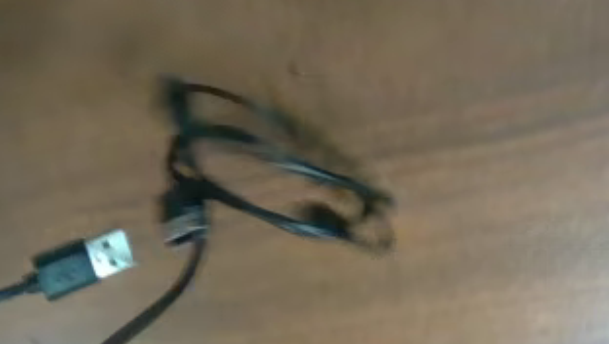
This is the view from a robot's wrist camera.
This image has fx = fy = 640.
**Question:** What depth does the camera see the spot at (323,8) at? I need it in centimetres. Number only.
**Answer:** 32.9

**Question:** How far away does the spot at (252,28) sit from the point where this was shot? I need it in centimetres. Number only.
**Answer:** 33.6

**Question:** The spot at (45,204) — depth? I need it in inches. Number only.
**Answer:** 14.5

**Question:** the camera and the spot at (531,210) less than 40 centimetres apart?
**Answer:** Yep.

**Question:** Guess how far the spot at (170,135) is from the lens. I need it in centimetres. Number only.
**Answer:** 34.9

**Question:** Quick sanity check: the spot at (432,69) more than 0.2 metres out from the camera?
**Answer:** Yep.

